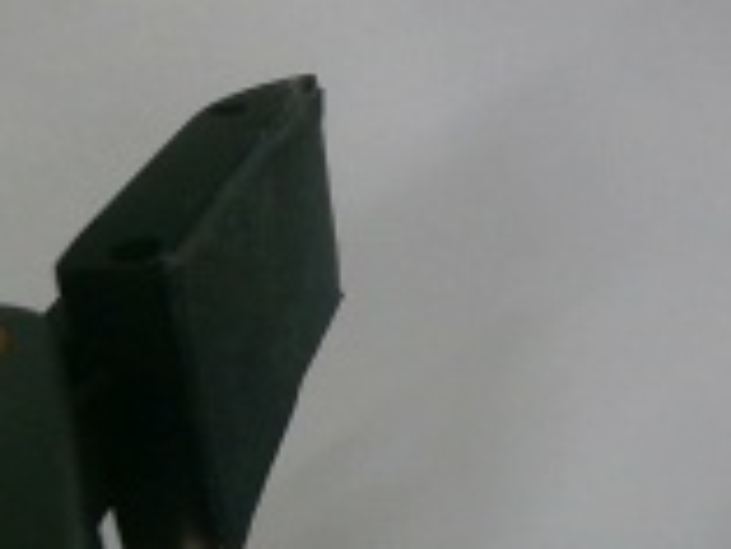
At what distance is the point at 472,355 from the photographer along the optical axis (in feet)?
0.55

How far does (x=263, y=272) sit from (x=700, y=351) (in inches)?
4.29

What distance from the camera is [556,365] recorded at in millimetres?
171

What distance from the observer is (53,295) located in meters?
0.16

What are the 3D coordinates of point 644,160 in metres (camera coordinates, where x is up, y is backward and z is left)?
(0.022, -0.191, -0.054)

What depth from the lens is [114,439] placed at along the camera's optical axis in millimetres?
84

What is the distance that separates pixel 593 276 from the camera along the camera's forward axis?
17.9 centimetres

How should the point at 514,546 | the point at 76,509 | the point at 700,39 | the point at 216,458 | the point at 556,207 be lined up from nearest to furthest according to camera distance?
the point at 76,509
the point at 216,458
the point at 514,546
the point at 556,207
the point at 700,39

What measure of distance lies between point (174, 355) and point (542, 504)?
0.315 ft

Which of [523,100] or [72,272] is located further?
[523,100]

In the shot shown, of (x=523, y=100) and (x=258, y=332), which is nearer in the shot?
(x=258, y=332)

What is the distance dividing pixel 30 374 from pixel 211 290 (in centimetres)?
1.4

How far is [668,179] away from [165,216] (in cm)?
13.0

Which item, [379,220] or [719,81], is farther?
[719,81]

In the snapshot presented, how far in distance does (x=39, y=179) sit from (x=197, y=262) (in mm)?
98

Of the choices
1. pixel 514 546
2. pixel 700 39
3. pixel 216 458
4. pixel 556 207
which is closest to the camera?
pixel 216 458

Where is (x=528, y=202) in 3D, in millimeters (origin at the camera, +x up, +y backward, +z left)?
(13, -183, -30)

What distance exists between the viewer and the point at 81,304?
8.0 cm

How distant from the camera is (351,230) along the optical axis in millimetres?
175

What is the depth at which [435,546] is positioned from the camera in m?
0.16

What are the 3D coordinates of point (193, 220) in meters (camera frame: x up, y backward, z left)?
(0.004, -0.082, 0.013)

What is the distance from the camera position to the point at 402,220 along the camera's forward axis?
17.7cm

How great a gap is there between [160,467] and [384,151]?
106 millimetres
